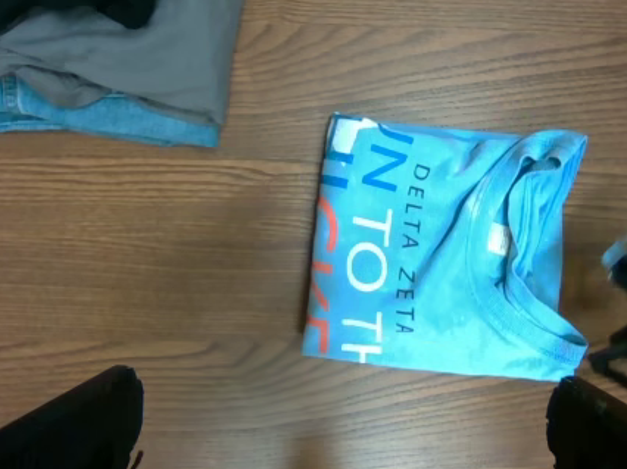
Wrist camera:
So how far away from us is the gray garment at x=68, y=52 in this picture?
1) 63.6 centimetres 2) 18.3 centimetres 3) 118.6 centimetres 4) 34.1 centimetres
4
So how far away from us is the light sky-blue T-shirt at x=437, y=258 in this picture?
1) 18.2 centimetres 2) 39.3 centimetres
2
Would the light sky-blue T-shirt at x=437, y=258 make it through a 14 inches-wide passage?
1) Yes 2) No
1
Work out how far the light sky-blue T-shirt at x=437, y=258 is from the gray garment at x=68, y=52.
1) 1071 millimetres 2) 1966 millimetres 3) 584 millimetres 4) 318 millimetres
4
